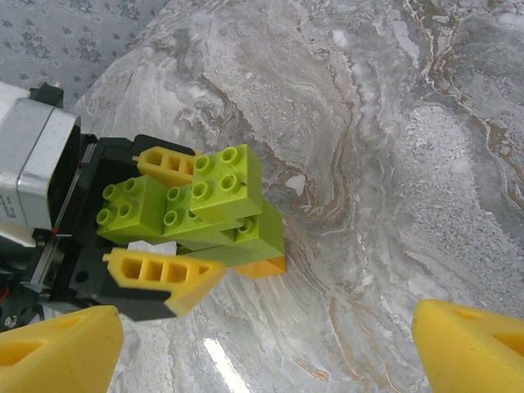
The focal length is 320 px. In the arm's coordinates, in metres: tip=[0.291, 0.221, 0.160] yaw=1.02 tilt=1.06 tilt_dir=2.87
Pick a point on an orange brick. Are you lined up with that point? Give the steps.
Orange brick: pixel (264, 267)
Spot straight below the gripper: (365, 358)
Offset right in the picture ≈ -0.062 m
Offset up in the picture ≈ 0.064 m
Picture right, in the arm's axes = (cos(yaw), sin(yaw)) = (cos(1.02), sin(1.02)) = (0.523, 0.852)
Picture up, in the arm's axes = (-sin(yaw), cos(yaw)) = (-0.852, 0.523)
Move = offset right × picture right + offset up × picture up = -0.062 × (0.523, 0.852) + 0.064 × (-0.852, 0.523) = (-0.087, -0.019) m
Goal = tip + move = (0.291, 0.221) + (-0.087, -0.019) = (0.204, 0.202) m
Length of the move = √((-0.087)² + (-0.019)²) = 0.089 m
Lined up (within 0.02 m)? 0.089 ≥ 0.02, so no
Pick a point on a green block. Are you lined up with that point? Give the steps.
Green block: pixel (214, 205)
Spot straight below the gripper: (365, 358)
Offset right in the picture ≈ -0.037 m
Offset up in the picture ≈ 0.059 m
Picture right, in the arm's axes = (cos(yaw), sin(yaw)) = (cos(1.02), sin(1.02)) = (0.523, 0.852)
Picture up, in the arm's axes = (-sin(yaw), cos(yaw)) = (-0.852, 0.523)
Move = offset right × picture right + offset up × picture up = -0.037 × (0.523, 0.852) + 0.059 × (-0.852, 0.523) = (-0.070, -0.001) m
Goal = tip + move = (0.291, 0.221) + (-0.070, -0.001) = (0.221, 0.220) m
Length of the move = √((-0.070)² + (-0.001)²) = 0.070 m
Lined up (within 0.02 m)? 0.070 ≥ 0.02, so no
